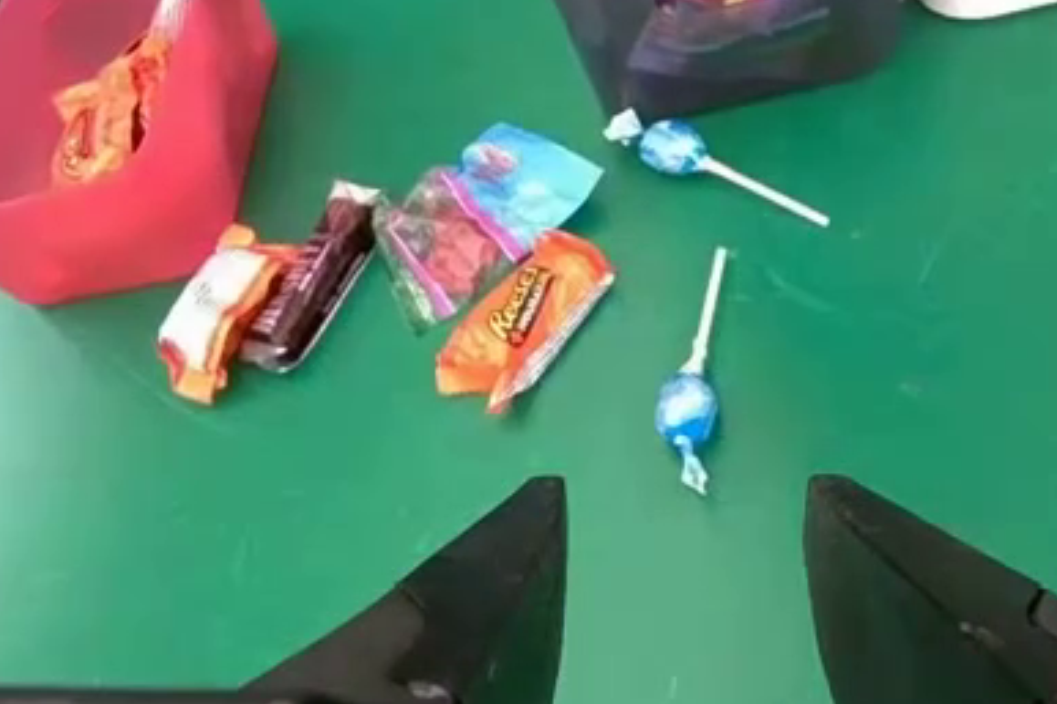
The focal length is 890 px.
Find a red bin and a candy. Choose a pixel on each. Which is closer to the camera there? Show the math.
Red bin: at (69, 239), depth ≈ 36.4 cm
Candy: at (507, 341), depth ≈ 30.6 cm
Comparison: 30.6 < 36.4
Closer: candy
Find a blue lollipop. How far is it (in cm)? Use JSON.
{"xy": [685, 415], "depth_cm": 27.5}
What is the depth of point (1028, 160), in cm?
31.2
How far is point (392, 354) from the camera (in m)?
0.340
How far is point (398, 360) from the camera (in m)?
0.338
